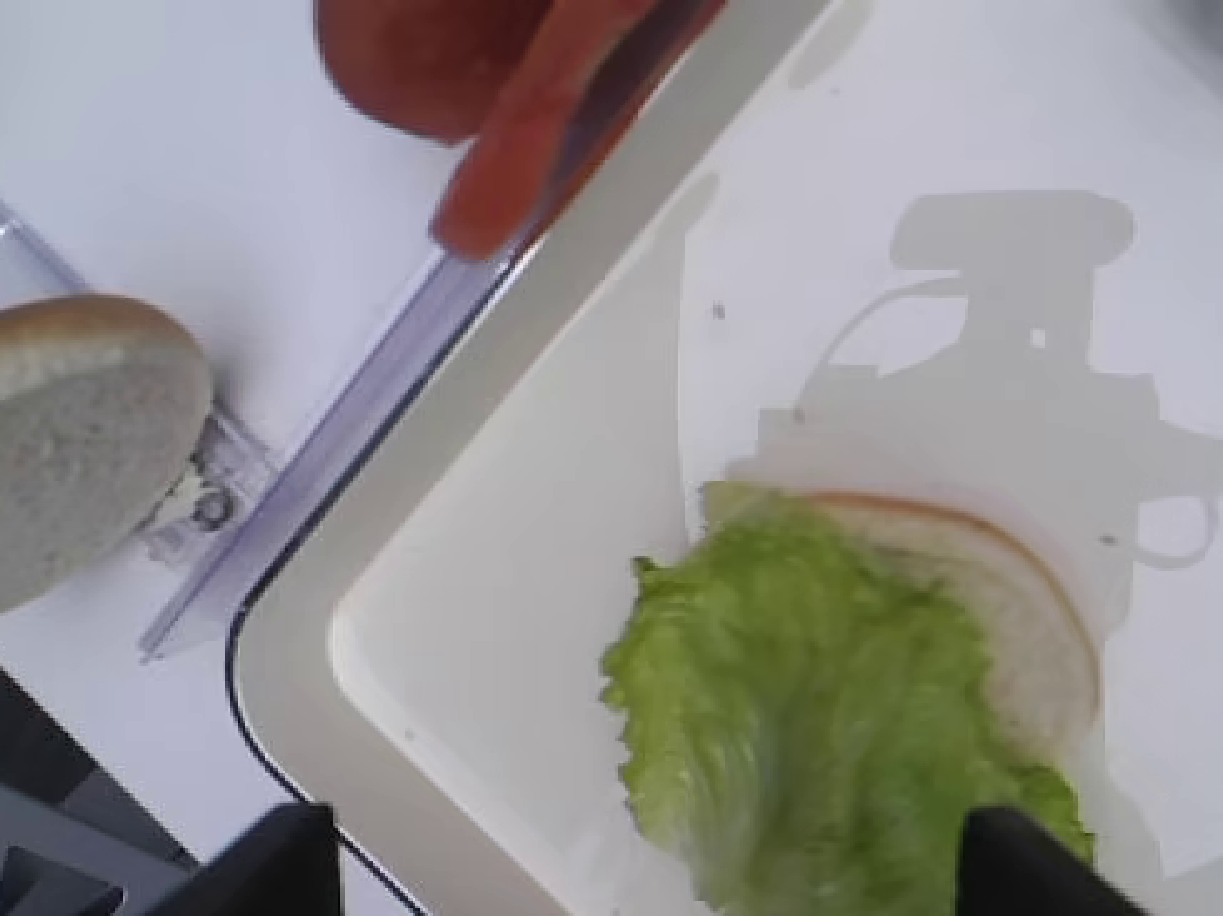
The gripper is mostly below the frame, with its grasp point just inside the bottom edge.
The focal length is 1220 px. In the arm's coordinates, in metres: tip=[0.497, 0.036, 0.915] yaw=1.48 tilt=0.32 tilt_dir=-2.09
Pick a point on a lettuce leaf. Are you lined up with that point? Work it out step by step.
Lettuce leaf: at (814, 744)
Going straight down, the gripper lands at: (813, 613)
Gap right in the image ≈ 0.002 m
Gap up in the image ≈ -0.023 m
Image right, in the arm's axes = (cos(yaw), sin(yaw)) = (cos(1.48), sin(1.48)) = (0.091, 0.996)
Image up, in the arm's axes = (-sin(yaw), cos(yaw)) = (-0.996, 0.091)
Move = gap right · image right + gap up · image up = 0.002 · (0.091, 0.996) + (-0.023) · (-0.996, 0.091) = (0.023, 0.000) m
New position = tip + move = (0.497, 0.036) + (0.023, 0.000) = (0.520, 0.036) m
Distance to move = √(0.023² + 0.000²) = 0.023 m
Lined up (within 0.02 m)? 0.023 ≥ 0.02, so no
